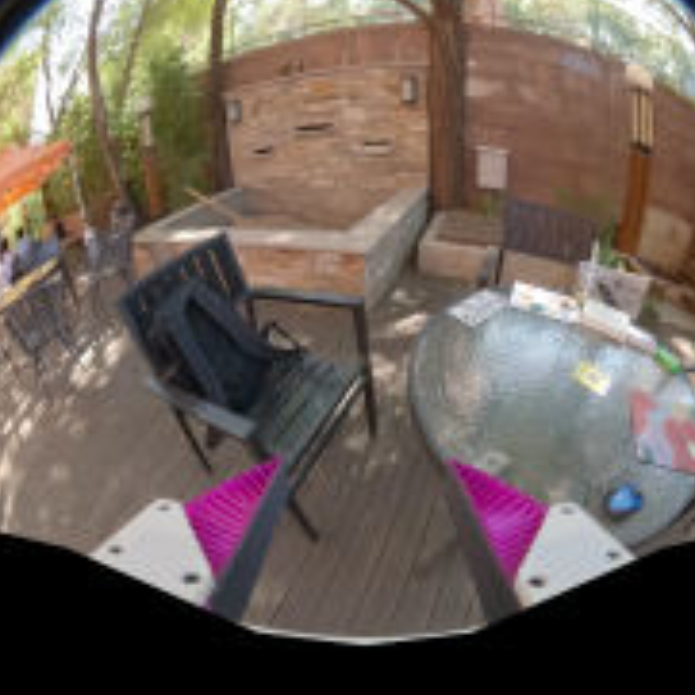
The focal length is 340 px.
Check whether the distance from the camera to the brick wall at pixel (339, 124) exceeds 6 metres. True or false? False
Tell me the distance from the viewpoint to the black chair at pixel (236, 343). 1.04 metres
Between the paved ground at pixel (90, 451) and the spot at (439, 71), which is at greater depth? The spot at (439, 71)
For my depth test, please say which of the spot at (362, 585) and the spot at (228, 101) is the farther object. The spot at (228, 101)
